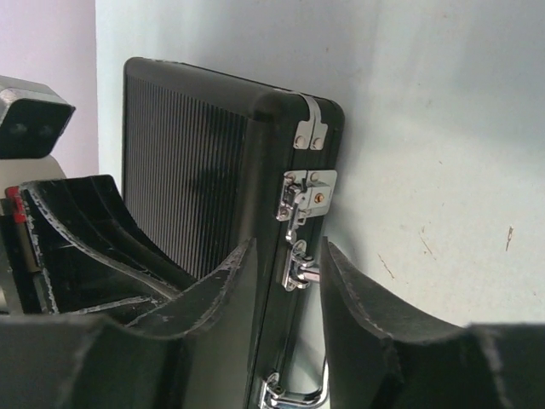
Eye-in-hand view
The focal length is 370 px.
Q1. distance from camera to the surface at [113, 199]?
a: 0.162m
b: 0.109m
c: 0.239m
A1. c

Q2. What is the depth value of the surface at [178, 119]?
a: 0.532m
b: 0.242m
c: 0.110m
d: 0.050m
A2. b

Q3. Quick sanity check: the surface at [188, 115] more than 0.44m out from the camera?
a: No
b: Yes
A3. a

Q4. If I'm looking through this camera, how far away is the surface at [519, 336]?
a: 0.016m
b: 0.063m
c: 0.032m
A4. c

